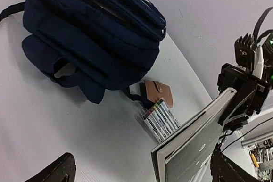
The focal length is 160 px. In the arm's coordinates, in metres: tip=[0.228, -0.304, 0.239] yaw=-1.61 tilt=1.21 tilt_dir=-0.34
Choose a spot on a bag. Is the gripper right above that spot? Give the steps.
Bag: at (92, 32)
Where the gripper would land: (65, 170)
Gap right in the picture ≈ -0.043 m, after correcting for the viewing angle (in raw pixels, the point is right of the landing spot)
Gap up in the picture ≈ 0.199 m
Picture right, in the arm's axes = (cos(yaw), sin(yaw)) = (cos(-1.61), sin(-1.61)) = (-0.039, -0.999)
Picture up, in the arm's axes = (-sin(yaw), cos(yaw)) = (0.999, -0.039)
Move = gap right · picture right + gap up · picture up = -0.043 · (-0.039, -0.999) + 0.199 · (0.999, -0.039) = (0.200, 0.035) m
Target = tip + move = (0.228, -0.304) + (0.200, 0.035) = (0.428, -0.269) m
Length of the move = √(0.200² + 0.035²) = 0.203 m
Lined up (within 0.02 m)? 0.203 ≥ 0.02, so no
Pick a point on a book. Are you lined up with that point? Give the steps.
Book: at (193, 152)
Where the gripper would land: (65, 170)
Gap right in the picture ≈ 0.121 m
Gap up in the picture ≈ 0.028 m
Picture right, in the arm's axes = (cos(yaw), sin(yaw)) = (cos(-1.61), sin(-1.61)) = (-0.039, -0.999)
Picture up, in the arm's axes = (-sin(yaw), cos(yaw)) = (0.999, -0.039)
Move = gap right · picture right + gap up · picture up = 0.121 · (-0.039, -0.999) + 0.028 · (0.999, -0.039) = (0.023, -0.122) m
Target = tip + move = (0.228, -0.304) + (0.023, -0.122) = (0.251, -0.426) m
Length of the move = √(0.023² + (-0.122)²) = 0.124 m
Lined up (within 0.02 m)? 0.124 ≥ 0.02, so no
